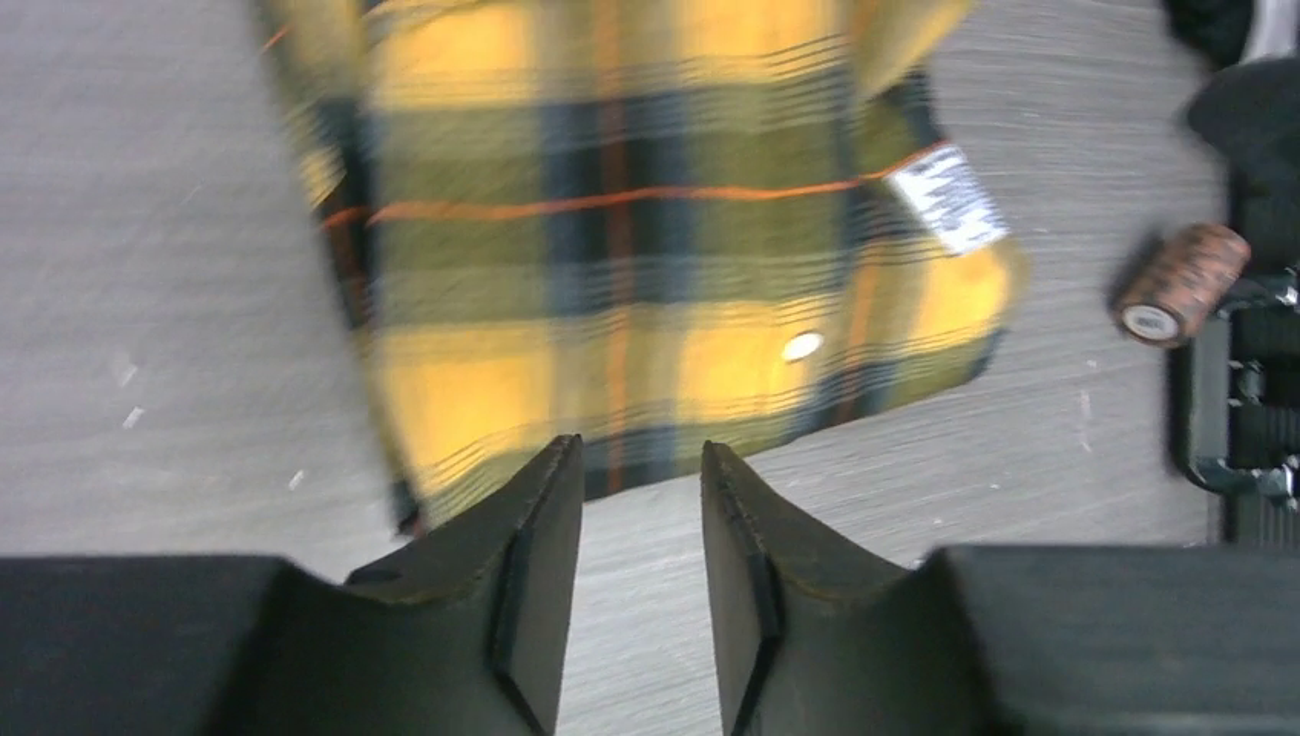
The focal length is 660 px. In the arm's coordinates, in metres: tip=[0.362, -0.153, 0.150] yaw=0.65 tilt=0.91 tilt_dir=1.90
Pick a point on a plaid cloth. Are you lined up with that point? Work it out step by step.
Plaid cloth: at (652, 272)
Spot straight below the gripper: (551, 420)
Gap right in the image: about 0.029 m
Gap up in the image: about 0.048 m
Image right, in the arm's axes = (cos(yaw), sin(yaw)) = (cos(0.65), sin(0.65)) = (0.796, 0.605)
Image up, in the arm's axes = (-sin(yaw), cos(yaw)) = (-0.605, 0.796)
Move = gap right * image right + gap up * image up = 0.029 * (0.796, 0.605) + 0.048 * (-0.605, 0.796) = (-0.006, 0.056) m
Target = tip + move = (0.362, -0.153) + (-0.006, 0.056) = (0.356, -0.097) m
Length of the move = sqrt((-0.006)^2 + 0.056^2) = 0.056 m
Lined up (within 0.02 m)? 0.056 >= 0.02, so no
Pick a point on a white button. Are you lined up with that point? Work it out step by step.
White button: at (805, 344)
Spot straight below the gripper: (551, 420)
Gap right in the image: about 0.095 m
Gap up in the image: about 0.026 m
Image right, in the arm's axes = (cos(yaw), sin(yaw)) = (cos(0.65), sin(0.65)) = (0.796, 0.605)
Image up, in the arm's axes = (-sin(yaw), cos(yaw)) = (-0.605, 0.796)
Move = gap right * image right + gap up * image up = 0.095 * (0.796, 0.605) + 0.026 * (-0.605, 0.796) = (0.060, 0.078) m
Target = tip + move = (0.362, -0.153) + (0.060, 0.078) = (0.422, -0.075) m
Length of the move = sqrt(0.060^2 + 0.078^2) = 0.098 m
Lined up (within 0.02 m)? 0.098 >= 0.02, so no
